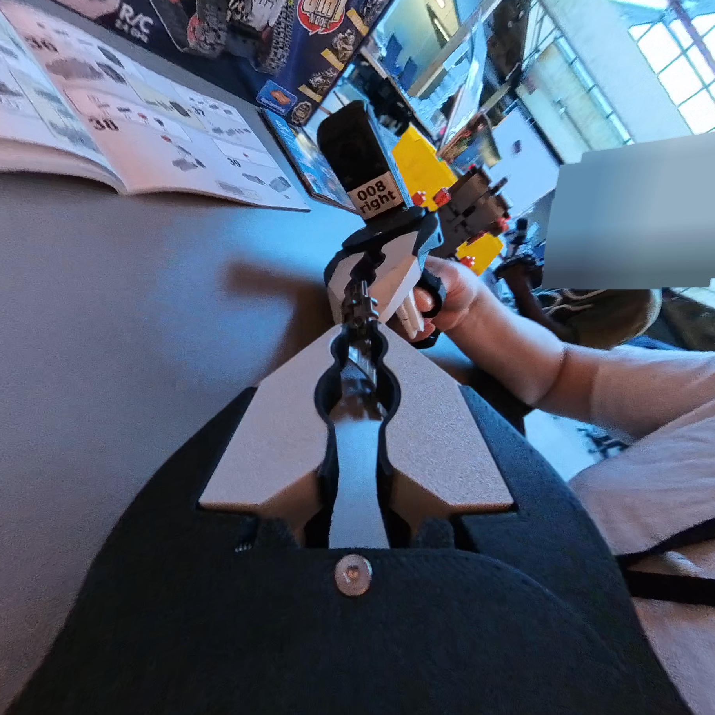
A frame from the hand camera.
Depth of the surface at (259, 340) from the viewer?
around 7.3 inches

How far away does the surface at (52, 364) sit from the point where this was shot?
around 4.4 inches

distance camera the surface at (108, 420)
around 4.5 inches

